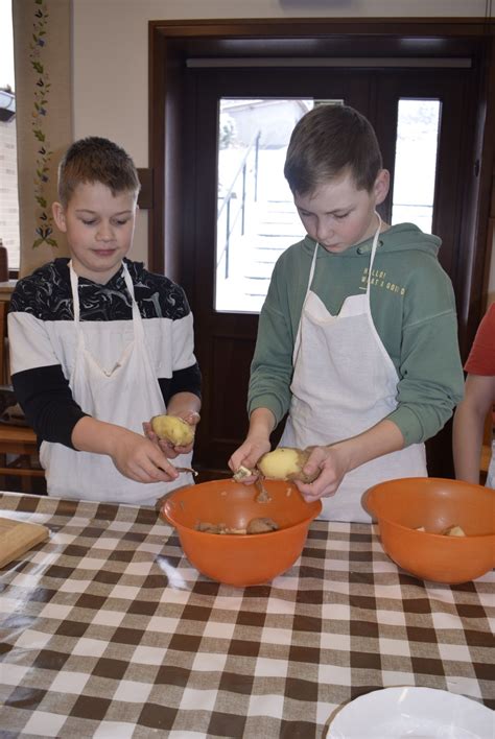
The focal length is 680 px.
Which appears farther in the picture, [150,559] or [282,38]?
[282,38]

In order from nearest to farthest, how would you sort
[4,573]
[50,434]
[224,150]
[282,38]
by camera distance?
[4,573] < [50,434] < [282,38] < [224,150]

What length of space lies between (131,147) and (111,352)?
183 centimetres

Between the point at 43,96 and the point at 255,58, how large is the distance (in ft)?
3.40

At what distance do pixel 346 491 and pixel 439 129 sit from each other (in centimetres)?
240

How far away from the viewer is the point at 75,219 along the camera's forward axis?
1.51 m

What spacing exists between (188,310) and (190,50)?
2098 mm

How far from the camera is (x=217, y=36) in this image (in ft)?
9.86

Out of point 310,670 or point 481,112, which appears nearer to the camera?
point 310,670

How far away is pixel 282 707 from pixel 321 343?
84 cm

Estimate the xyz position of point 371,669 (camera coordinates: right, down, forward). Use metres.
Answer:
(0.16, 0.40, 0.91)

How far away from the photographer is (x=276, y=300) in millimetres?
1651

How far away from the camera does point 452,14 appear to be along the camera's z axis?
2.83m

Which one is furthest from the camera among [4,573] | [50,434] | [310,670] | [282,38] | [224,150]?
[224,150]

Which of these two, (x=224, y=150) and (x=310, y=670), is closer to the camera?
(x=310, y=670)

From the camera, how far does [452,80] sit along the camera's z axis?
327 cm

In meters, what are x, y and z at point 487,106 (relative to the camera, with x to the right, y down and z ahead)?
(1.01, -1.11, 2.90)

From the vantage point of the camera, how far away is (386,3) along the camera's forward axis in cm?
285

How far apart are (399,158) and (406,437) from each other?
2460mm

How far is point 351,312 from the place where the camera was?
146 cm

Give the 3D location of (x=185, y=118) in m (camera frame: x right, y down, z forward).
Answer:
(-0.32, -1.28, 3.50)

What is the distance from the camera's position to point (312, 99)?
3.40m

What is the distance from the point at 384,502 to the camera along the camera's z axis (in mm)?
1227
